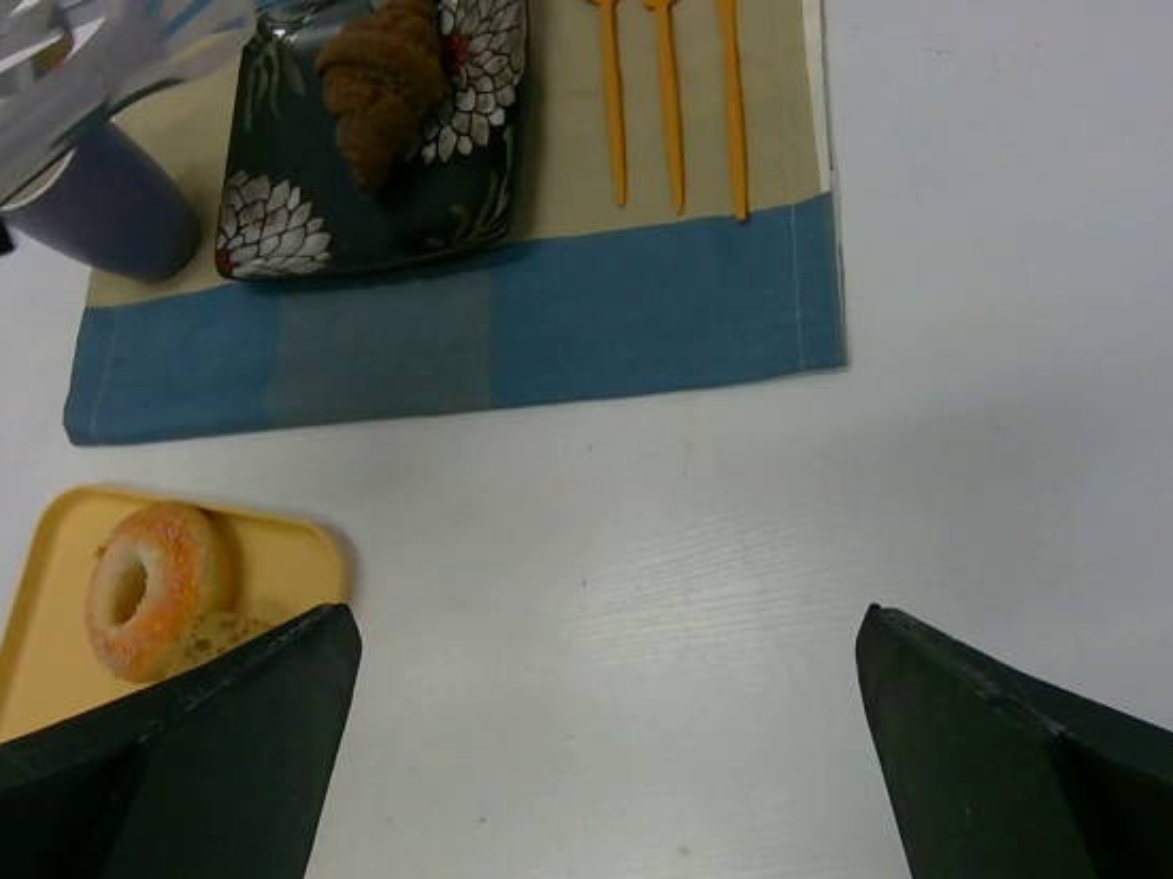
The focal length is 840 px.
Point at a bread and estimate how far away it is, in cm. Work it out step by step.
Pixel: (380, 86)
Opposite edges: (327, 104), (445, 86)
Size in pixels = √((445 - 327)² + (104 - 86)²) = 119 px
Physical size ≈ 6.7 cm
Depth = focal length × physical size / size in pixels = 840 × 6.7 / 119 = 47.3 cm
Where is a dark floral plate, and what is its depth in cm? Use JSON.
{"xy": [450, 203], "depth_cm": 46.5}
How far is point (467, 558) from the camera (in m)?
0.43
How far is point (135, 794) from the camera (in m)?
0.08
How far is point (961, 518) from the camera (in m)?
0.37
